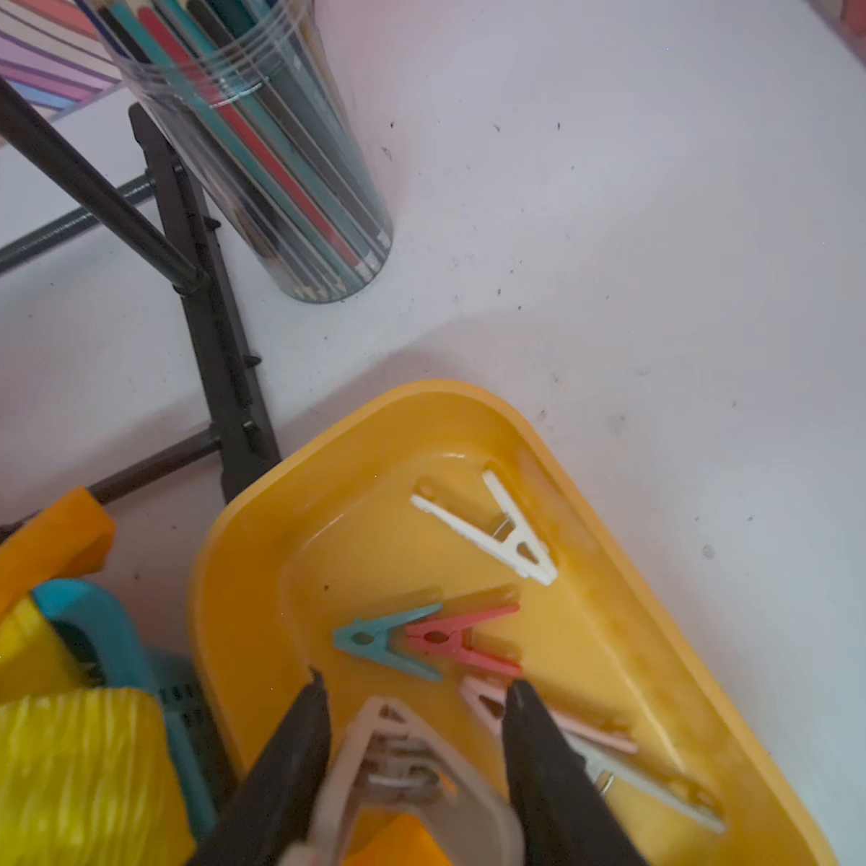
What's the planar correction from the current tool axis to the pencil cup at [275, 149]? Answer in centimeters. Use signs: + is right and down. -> [-6.3, -9.6]
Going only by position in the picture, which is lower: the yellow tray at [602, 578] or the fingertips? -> the fingertips
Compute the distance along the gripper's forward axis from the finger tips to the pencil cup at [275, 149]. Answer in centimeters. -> 17.1
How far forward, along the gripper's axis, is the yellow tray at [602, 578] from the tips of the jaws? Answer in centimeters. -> 10.1
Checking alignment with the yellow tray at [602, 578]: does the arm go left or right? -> right
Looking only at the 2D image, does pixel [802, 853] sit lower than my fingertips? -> yes
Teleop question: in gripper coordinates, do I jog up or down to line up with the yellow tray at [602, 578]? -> down
